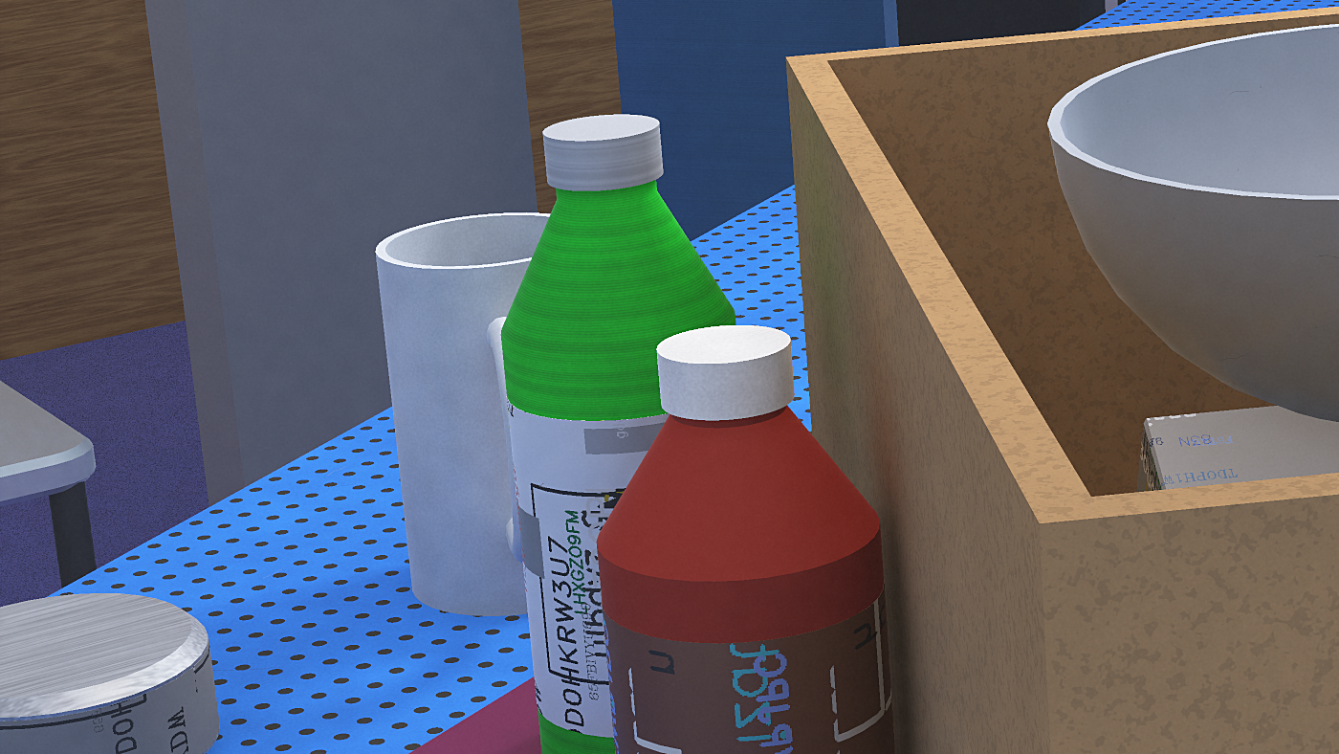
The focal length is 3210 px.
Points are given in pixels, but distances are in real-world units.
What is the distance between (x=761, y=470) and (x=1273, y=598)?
202mm

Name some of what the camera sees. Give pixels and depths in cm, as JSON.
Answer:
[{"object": "bottle", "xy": [742, 571], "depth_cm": 69.8}]

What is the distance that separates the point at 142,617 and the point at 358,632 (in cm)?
9.2

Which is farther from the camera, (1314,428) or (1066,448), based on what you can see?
(1066,448)

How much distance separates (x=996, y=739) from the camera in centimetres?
59.0

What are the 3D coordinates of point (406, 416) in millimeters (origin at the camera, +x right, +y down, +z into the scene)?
(-80, 12, 972)

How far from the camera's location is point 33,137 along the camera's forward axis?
4341 millimetres

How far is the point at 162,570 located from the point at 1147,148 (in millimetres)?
377

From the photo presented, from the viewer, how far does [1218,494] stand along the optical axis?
20.46 inches

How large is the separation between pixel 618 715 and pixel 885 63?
23.9 cm

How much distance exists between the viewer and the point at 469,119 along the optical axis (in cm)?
332.8

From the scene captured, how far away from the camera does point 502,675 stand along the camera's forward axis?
929mm

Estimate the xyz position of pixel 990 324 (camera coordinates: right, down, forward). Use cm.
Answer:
(9.1, -1.5, 91.1)

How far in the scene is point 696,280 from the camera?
82.2 centimetres

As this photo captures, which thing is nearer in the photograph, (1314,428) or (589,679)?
(1314,428)

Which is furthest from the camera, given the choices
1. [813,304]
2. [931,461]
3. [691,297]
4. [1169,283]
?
[813,304]

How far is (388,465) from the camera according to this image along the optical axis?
1.127 meters

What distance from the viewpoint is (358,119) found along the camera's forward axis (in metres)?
3.147
